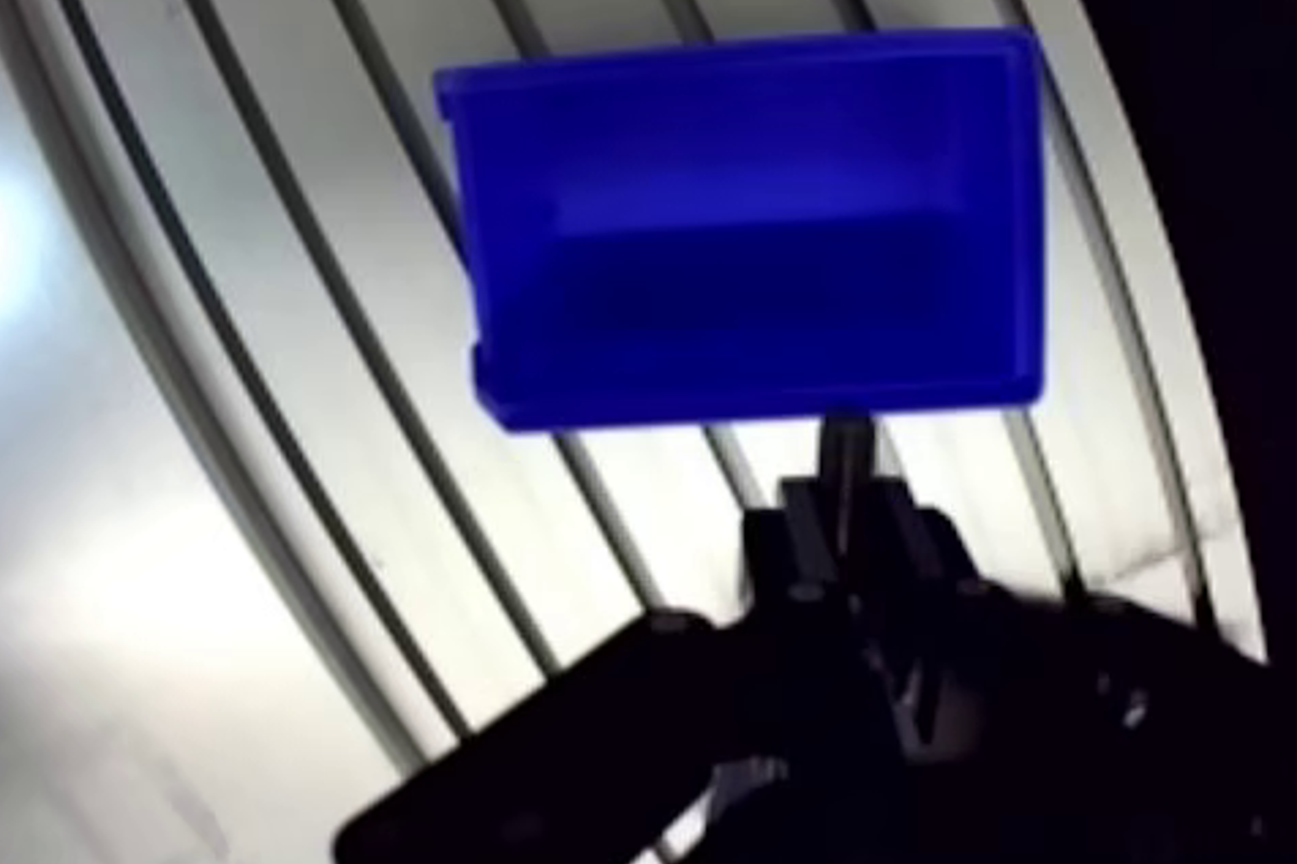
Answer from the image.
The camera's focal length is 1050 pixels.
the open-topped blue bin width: 10.3 cm.
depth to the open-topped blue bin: 33.9 cm.
